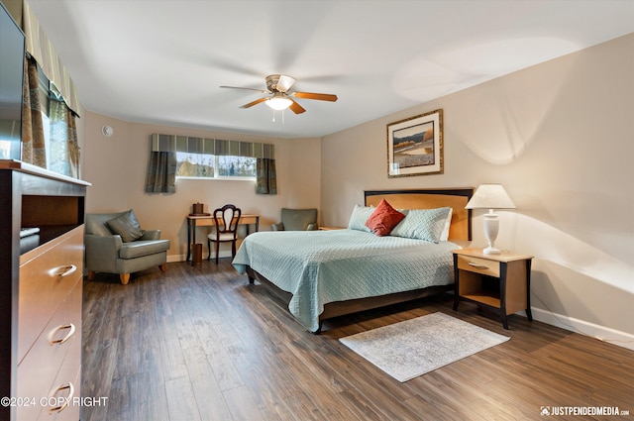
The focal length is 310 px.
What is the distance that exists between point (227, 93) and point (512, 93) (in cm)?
307

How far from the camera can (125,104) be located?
4.16m

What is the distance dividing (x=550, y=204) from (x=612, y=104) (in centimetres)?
90

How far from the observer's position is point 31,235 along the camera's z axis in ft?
3.44

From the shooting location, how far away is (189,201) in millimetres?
5625

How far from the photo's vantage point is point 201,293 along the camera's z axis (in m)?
3.67

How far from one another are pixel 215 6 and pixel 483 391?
2.92m

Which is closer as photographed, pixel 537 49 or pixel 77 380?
pixel 77 380

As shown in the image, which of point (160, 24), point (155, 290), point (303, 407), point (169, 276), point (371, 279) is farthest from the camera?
point (169, 276)

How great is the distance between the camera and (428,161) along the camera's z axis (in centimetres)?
407

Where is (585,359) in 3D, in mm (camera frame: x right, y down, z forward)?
(1899, 1049, 2213)

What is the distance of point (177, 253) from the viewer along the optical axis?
555 cm

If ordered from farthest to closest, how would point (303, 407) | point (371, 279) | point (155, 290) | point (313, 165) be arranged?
point (313, 165) → point (155, 290) → point (371, 279) → point (303, 407)

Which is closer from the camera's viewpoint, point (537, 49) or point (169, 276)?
point (537, 49)

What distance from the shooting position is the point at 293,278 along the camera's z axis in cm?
278

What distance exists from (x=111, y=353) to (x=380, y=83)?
11.3 ft

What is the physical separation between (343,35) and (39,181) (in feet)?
7.33

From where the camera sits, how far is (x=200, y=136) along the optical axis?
566cm

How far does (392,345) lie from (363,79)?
2.58m

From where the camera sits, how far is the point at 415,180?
4.28 meters

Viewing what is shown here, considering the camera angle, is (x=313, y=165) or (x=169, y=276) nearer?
(x=169, y=276)

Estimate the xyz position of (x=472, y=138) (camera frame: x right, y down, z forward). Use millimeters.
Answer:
(1747, -815, 3533)

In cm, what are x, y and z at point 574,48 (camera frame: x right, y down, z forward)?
(216, -136, 263)
